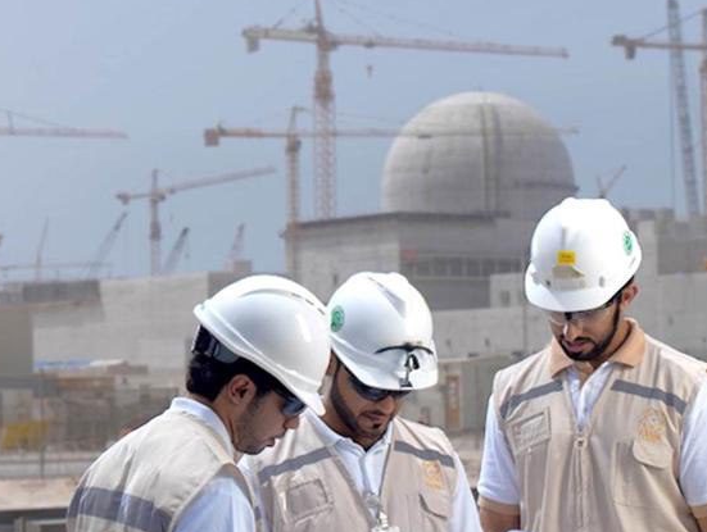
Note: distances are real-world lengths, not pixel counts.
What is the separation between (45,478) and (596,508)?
25763mm

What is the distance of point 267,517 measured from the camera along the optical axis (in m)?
4.13

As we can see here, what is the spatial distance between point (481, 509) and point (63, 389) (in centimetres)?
3849

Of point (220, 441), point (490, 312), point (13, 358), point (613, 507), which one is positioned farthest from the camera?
point (490, 312)

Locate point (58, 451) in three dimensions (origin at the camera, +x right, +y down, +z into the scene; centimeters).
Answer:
(-527, 333, 3494)

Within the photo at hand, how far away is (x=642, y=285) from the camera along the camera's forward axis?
67.1 metres

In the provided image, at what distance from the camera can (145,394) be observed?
3870cm

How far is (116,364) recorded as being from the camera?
65928mm

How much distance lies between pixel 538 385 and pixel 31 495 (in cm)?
2346

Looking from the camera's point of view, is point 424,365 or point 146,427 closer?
point 146,427

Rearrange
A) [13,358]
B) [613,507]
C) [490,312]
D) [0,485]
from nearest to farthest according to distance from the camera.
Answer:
[613,507]
[0,485]
[13,358]
[490,312]

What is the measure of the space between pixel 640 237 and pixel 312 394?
67.1 m

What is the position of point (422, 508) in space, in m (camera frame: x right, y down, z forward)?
(0.15, 0.53, 4.24)

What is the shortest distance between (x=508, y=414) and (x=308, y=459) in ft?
1.81

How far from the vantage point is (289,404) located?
11.9 feet

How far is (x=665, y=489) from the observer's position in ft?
13.7

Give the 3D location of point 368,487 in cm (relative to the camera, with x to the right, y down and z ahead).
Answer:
(3, 48, 419)

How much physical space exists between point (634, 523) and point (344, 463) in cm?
64

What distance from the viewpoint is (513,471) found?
4.48 m

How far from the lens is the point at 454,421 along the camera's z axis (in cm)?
4088

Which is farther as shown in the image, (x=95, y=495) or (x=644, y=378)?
(x=644, y=378)

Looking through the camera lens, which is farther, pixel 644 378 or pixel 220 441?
pixel 644 378

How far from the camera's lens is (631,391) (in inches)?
167
